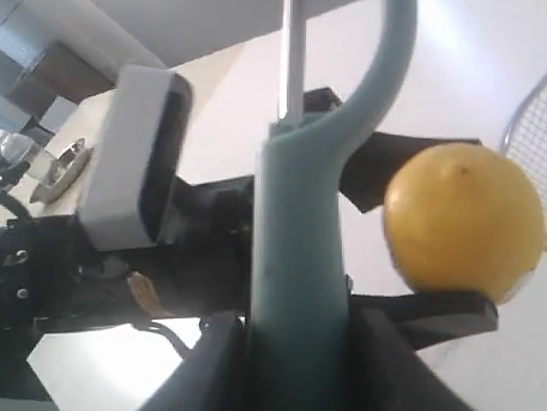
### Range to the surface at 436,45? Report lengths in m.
about 0.712 m

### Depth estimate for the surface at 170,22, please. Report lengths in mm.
about 1971 mm

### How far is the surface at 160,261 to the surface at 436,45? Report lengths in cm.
about 56.1 cm

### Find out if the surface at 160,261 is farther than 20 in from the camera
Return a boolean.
false

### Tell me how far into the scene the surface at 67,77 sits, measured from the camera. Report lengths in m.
about 2.560 m

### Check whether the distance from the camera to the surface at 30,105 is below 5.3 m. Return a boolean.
true

